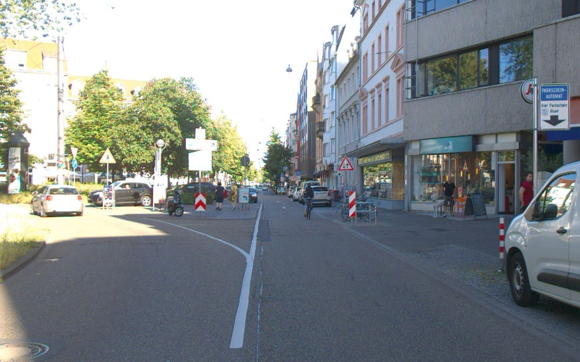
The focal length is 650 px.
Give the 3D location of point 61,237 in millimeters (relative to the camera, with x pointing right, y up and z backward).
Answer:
(-6537, -1557, -18808)

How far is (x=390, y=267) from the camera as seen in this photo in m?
11.9

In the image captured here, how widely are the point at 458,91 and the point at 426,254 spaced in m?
17.7

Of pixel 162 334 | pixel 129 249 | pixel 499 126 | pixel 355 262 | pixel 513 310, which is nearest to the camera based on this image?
pixel 162 334

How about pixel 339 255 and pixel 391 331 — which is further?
pixel 339 255

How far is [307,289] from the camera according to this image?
30.7 feet

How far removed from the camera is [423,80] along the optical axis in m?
33.9

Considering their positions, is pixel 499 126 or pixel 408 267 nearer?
pixel 408 267

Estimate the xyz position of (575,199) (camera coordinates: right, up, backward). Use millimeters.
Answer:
(3058, -186, -6778)

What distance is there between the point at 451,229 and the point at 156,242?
30.2ft

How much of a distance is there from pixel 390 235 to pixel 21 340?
14.3m

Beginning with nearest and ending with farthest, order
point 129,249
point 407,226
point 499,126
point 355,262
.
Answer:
point 355,262
point 129,249
point 407,226
point 499,126

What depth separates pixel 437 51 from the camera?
3143 cm

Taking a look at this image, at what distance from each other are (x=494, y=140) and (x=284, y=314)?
23136 mm

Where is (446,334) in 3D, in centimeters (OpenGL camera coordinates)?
(162, -151, -662)

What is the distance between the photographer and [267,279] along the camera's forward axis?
34.2 feet

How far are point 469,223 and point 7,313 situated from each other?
1782cm

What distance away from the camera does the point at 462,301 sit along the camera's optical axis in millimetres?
8420

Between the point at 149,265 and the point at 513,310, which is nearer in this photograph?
the point at 513,310

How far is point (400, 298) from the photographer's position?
863cm

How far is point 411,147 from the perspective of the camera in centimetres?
3363

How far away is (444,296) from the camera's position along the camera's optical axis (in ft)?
28.7

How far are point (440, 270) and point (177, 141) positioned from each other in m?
41.4
